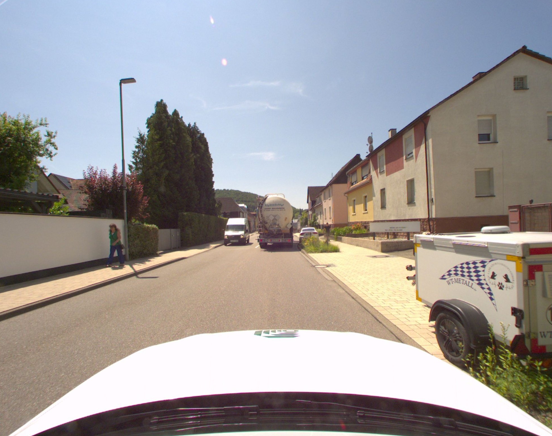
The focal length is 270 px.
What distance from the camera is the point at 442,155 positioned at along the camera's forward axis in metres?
14.3

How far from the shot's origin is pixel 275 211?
59.6 feet

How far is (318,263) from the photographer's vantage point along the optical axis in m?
11.1

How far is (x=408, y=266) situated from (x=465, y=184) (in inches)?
510

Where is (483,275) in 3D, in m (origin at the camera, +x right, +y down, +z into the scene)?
(2.06, 0.57, 2.72)

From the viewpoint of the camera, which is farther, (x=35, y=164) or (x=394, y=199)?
(x=394, y=199)

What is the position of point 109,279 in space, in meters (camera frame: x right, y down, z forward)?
(-4.95, 1.81, 7.99)

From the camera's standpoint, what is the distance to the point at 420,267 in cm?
382

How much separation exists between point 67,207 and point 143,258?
3.90 meters

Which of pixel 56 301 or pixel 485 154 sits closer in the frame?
pixel 56 301

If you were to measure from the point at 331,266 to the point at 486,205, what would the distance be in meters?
9.91

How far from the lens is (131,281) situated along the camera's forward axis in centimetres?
819

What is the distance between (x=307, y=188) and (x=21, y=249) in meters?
60.0

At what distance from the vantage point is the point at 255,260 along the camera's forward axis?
12.8 meters

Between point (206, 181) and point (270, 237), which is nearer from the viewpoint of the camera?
point (270, 237)

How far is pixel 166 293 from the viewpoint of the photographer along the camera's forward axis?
643 centimetres

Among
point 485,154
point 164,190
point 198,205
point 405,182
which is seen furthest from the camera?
point 198,205

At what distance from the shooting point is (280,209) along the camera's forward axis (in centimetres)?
1822

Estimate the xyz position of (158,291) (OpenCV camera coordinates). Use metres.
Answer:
(-2.94, 1.81, 6.75)

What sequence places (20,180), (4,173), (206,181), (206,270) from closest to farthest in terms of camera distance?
1. (206,270)
2. (20,180)
3. (4,173)
4. (206,181)

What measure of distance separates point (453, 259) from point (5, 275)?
383 inches

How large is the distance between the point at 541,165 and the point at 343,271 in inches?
528

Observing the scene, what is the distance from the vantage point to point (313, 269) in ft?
31.6
